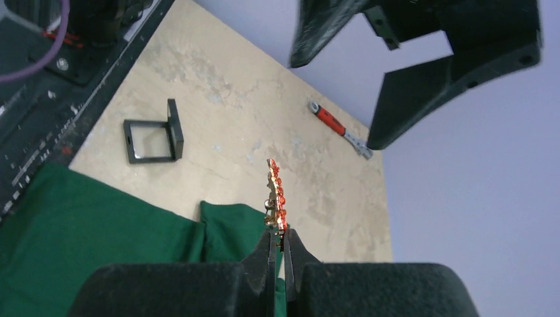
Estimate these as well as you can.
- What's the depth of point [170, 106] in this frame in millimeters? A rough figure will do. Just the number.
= 406
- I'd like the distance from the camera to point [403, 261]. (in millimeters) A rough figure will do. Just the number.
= 715
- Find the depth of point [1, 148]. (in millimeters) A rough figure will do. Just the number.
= 326
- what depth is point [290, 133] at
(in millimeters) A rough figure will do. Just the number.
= 674
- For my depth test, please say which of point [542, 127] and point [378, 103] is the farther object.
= point [542, 127]
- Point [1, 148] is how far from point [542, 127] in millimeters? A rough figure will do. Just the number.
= 924
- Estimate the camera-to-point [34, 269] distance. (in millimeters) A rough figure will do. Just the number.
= 304
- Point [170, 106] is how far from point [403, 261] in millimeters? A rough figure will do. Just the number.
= 644
